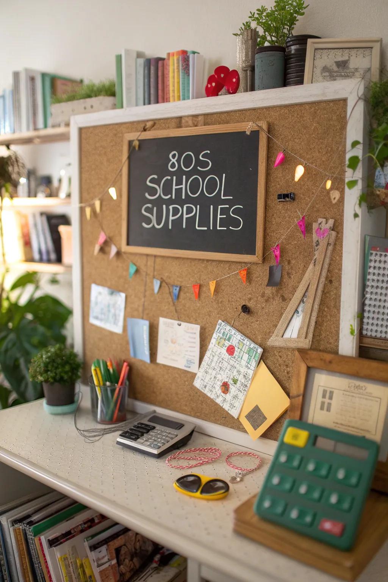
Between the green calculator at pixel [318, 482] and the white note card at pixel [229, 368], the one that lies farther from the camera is the white note card.
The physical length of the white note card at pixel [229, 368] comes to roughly 0.2 m.
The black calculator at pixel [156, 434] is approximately 0.1 m in width.
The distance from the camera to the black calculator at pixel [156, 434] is 1.8 m.
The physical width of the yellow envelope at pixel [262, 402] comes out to 0.1 m.
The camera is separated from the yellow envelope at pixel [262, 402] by 1.7 m.
